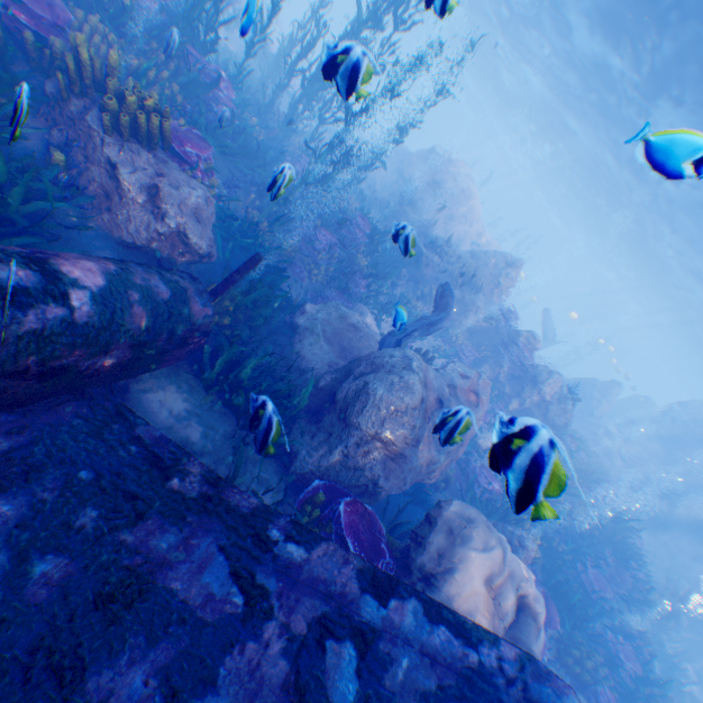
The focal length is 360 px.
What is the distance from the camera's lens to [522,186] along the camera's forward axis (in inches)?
2426

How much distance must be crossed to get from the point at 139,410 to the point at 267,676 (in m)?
3.24

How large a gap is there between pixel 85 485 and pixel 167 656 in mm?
1597

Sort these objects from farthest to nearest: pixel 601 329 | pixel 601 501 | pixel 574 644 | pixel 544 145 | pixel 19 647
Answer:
pixel 601 329, pixel 544 145, pixel 601 501, pixel 574 644, pixel 19 647

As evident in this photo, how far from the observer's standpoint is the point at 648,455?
22917mm

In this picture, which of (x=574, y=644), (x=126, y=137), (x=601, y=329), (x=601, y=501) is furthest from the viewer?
(x=601, y=329)

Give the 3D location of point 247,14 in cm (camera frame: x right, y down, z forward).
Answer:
(-97, -314, 338)

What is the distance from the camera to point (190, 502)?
3559 mm

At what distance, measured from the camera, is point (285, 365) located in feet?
25.7

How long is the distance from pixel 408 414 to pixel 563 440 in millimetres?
10393

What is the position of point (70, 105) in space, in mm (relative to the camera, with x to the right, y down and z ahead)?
(-4374, -3828, 5596)

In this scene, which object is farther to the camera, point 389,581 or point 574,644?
point 574,644

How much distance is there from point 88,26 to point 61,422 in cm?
761

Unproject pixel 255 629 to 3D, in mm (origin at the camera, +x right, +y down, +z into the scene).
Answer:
(-768, 2224, 2846)

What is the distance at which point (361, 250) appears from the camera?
12632 mm

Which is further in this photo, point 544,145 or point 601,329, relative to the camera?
point 601,329

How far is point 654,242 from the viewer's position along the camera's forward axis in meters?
27.0

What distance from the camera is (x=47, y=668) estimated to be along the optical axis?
2183 millimetres

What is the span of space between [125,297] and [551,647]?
12439mm

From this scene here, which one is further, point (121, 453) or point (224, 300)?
point (224, 300)

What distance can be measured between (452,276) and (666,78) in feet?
37.1

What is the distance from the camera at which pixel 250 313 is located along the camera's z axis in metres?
7.96

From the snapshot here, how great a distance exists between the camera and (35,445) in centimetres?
323
